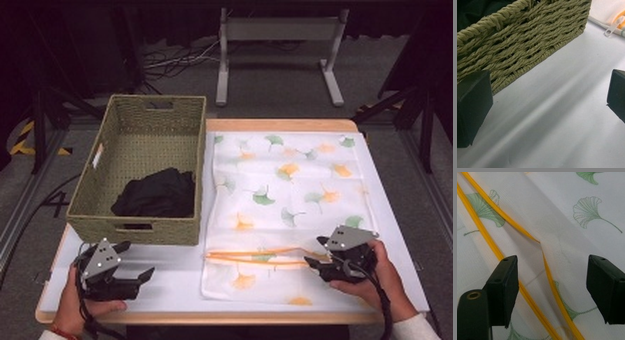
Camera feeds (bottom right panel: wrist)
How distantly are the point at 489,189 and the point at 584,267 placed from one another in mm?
136

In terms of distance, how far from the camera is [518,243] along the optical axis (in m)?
0.152

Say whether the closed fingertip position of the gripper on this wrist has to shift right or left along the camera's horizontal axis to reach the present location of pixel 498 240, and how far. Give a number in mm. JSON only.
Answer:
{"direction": "left", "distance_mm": 50}

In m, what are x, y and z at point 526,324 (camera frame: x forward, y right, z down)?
(0.124, -0.012, 0.056)

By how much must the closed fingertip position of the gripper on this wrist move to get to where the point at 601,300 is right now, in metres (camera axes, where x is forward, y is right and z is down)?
(-0.031, 0.025, 0.015)

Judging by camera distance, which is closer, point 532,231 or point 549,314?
point 549,314

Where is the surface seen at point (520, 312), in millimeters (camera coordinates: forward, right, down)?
(127, -17, 47)

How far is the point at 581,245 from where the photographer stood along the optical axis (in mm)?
163

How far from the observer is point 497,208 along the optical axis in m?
0.163

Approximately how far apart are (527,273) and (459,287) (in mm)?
59

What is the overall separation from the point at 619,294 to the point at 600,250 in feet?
0.326

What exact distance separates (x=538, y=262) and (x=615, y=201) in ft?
0.465

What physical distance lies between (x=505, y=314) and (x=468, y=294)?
19 mm

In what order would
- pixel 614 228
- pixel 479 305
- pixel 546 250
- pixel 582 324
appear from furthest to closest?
pixel 614 228, pixel 546 250, pixel 582 324, pixel 479 305

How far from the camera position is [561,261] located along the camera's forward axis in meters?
0.151

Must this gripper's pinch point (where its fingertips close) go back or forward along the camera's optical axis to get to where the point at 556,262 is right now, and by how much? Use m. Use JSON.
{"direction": "forward", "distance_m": 0.037}

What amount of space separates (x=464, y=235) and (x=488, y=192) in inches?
2.34

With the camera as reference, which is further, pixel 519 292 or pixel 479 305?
pixel 519 292

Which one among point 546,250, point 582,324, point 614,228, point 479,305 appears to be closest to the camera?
point 479,305

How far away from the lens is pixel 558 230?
0.165 m

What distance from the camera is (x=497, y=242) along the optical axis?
14.9cm

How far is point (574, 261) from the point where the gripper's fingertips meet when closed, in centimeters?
4.8

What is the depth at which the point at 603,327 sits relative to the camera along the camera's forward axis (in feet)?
0.427

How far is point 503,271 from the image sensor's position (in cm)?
8.1

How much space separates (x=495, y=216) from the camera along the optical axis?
0.161 metres

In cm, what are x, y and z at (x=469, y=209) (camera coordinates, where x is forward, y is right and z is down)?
(15.7, -7.5, -4.9)

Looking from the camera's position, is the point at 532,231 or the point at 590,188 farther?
the point at 590,188
